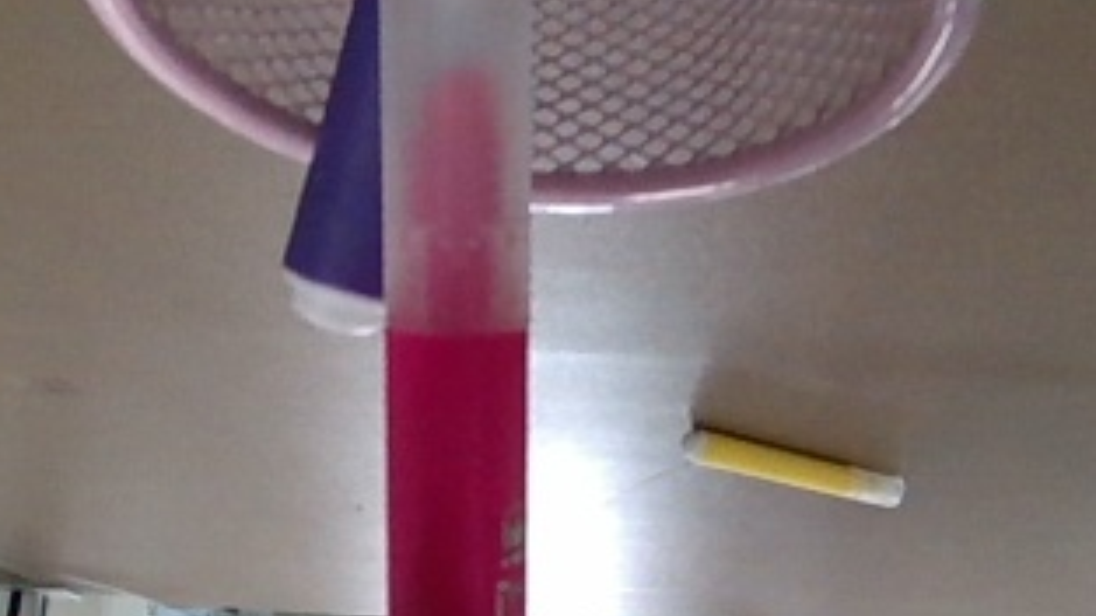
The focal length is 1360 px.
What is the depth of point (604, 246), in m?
0.42
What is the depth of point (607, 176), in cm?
17.5
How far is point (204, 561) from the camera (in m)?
1.07
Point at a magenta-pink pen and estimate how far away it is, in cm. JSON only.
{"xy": [453, 29], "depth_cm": 12.2}
